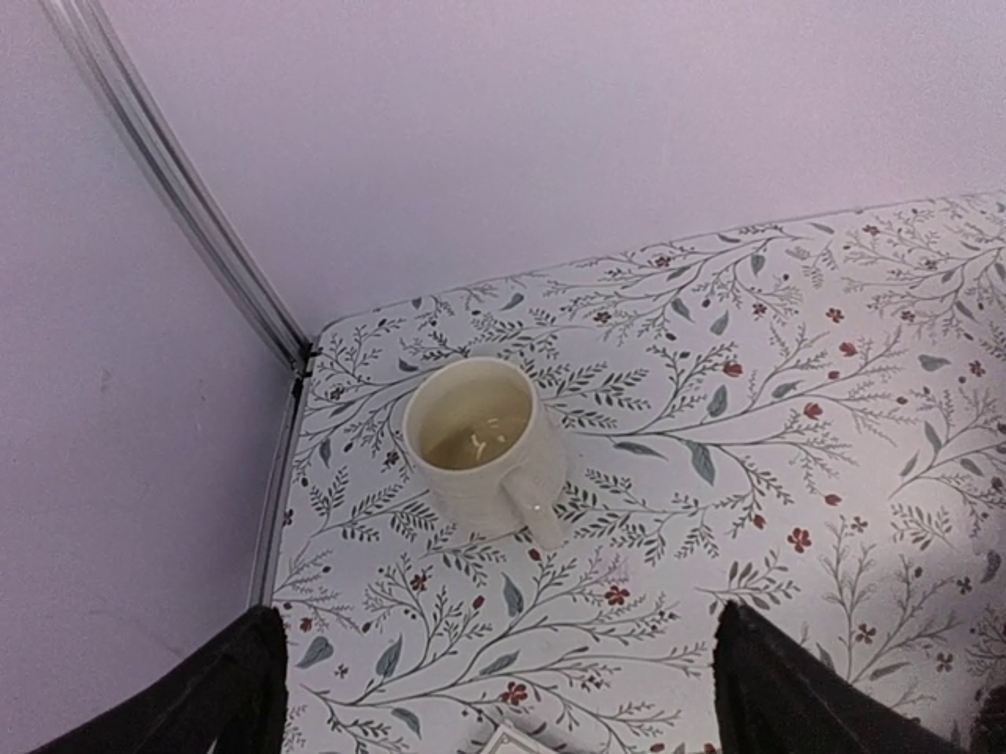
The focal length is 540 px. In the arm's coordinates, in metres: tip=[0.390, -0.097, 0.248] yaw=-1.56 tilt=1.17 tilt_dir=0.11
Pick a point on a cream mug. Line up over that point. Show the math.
Cream mug: pixel (483, 443)
Spot straight below the gripper: (594, 715)
Offset right in the image ≈ -0.068 m
Offset up in the image ≈ 0.199 m
Image right, in the arm's axes = (cos(yaw), sin(yaw)) = (cos(-1.56), sin(-1.56)) = (0.011, -1.000)
Image up, in the arm's axes = (-sin(yaw), cos(yaw)) = (1.000, 0.011)
Move = offset right × image right + offset up × image up = -0.068 × (0.011, -1.000) + 0.199 × (1.000, 0.011) = (0.198, 0.070) m
Goal = tip + move = (0.390, -0.097) + (0.198, 0.070) = (0.588, -0.027) m
Length of the move = √(0.198² + 0.070²) = 0.210 m
Lined up before moving (within 0.02 m)? 0.210 ≥ 0.02, so no
